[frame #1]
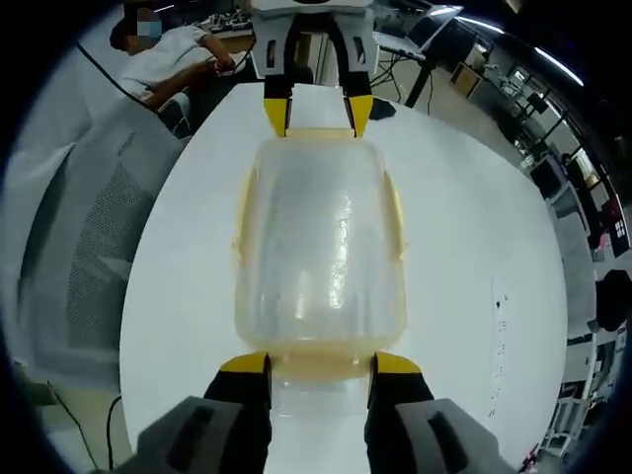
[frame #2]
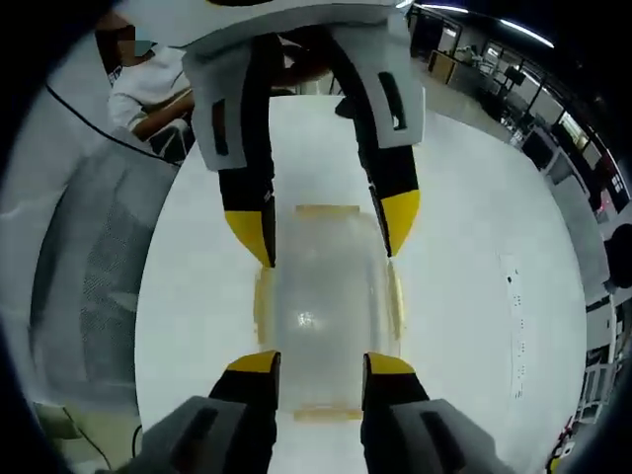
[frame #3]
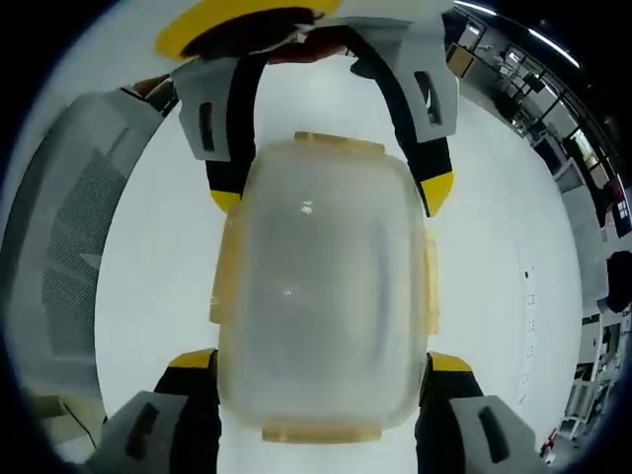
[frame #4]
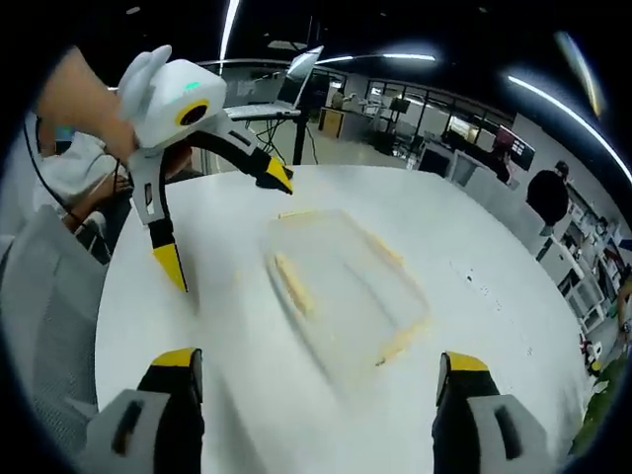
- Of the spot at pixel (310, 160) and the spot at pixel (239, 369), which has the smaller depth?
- the spot at pixel (239, 369)
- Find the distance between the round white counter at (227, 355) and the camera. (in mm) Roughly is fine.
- 176mm
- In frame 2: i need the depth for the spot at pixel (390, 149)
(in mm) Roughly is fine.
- 77mm
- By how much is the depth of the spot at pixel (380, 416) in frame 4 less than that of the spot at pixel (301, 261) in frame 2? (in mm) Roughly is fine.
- 100mm
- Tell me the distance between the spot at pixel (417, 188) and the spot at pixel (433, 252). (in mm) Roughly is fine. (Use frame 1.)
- 115mm
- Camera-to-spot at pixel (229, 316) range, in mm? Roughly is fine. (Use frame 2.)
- 218mm
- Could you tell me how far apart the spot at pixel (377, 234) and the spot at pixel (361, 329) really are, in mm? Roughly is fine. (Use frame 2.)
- 123mm
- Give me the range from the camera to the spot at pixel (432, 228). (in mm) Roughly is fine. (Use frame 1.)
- 285mm
